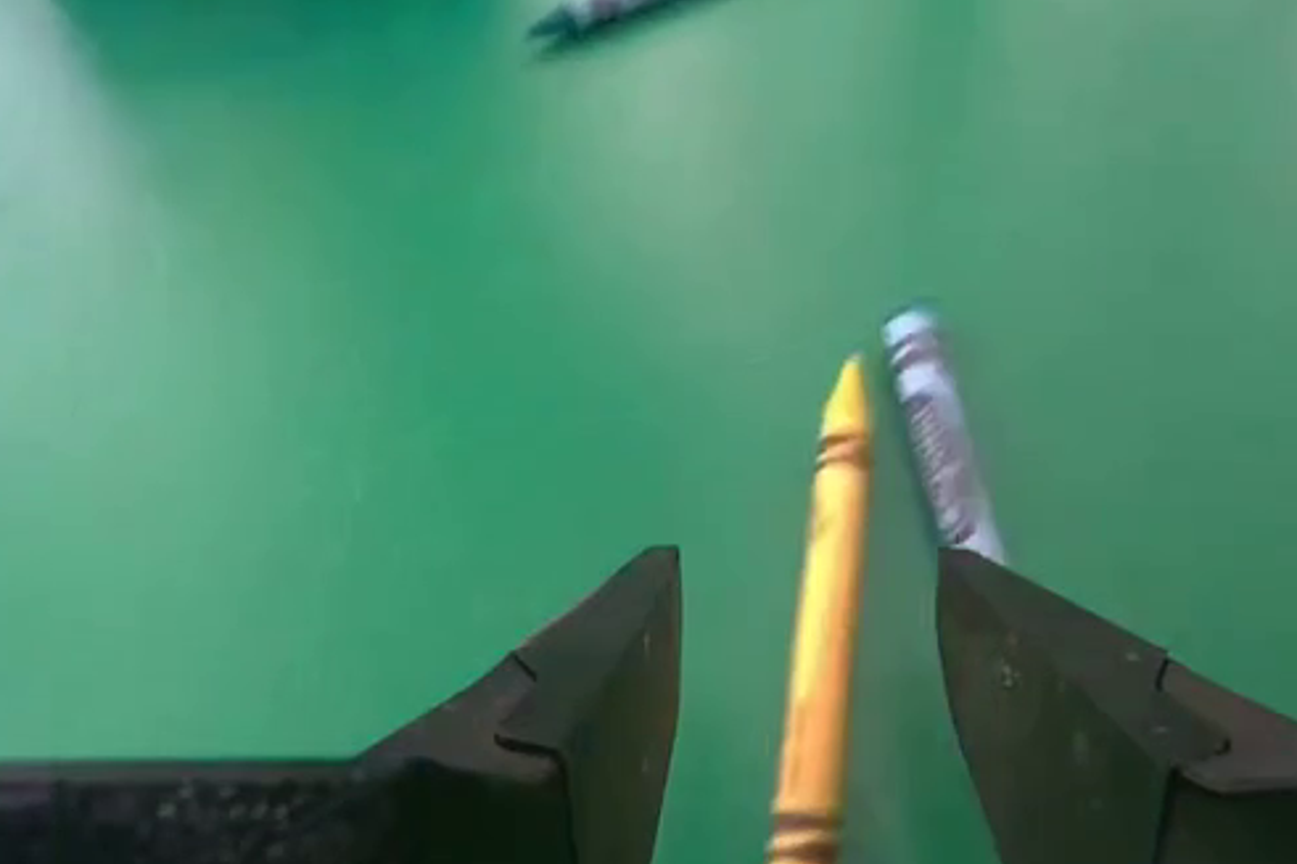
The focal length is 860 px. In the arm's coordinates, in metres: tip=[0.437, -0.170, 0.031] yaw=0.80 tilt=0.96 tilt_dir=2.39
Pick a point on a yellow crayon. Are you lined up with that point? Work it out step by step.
Yellow crayon: pixel (820, 616)
Going straight down, the gripper lands at: (808, 643)
Offset right in the picture ≈ 0.002 m
Offset up in the picture ≈ 0.004 m
Picture right, in the arm's axes = (cos(yaw), sin(yaw)) = (cos(0.80), sin(0.80)) = (0.697, 0.717)
Picture up, in the arm's axes = (-sin(yaw), cos(yaw)) = (-0.717, 0.697)
Move = offset right × picture right + offset up × picture up = 0.002 × (0.697, 0.717) + 0.004 × (-0.717, 0.697) = (-0.001, 0.004) m
Goal = tip + move = (0.437, -0.170) + (-0.001, 0.004) = (0.436, -0.166) m
Distance to move = √((-0.001)² + 0.004²) = 0.004 m
Lined up (within 0.02 m)? 0.004 < 0.02, so yes
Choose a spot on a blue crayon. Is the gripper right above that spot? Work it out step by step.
Blue crayon: pixel (939, 442)
Going straight down, the gripper lands at: (808, 643)
Offset right in the picture ≈ 0.023 m
Offset up in the picture ≈ 0.034 m
Picture right, in the arm's axes = (cos(yaw), sin(yaw)) = (cos(0.80), sin(0.80)) = (0.697, 0.717)
Picture up, in the arm's axes = (-sin(yaw), cos(yaw)) = (-0.717, 0.697)
Move = offset right × picture right + offset up × picture up = 0.023 × (0.697, 0.717) + 0.034 × (-0.717, 0.697) = (-0.008, 0.040) m
Goal = tip + move = (0.437, -0.170) + (-0.008, 0.040) = (0.429, -0.130) m
Distance to move = √((-0.008)² + 0.040²) = 0.041 m
Lined up (within 0.02 m)? 0.041 ≥ 0.02, so no
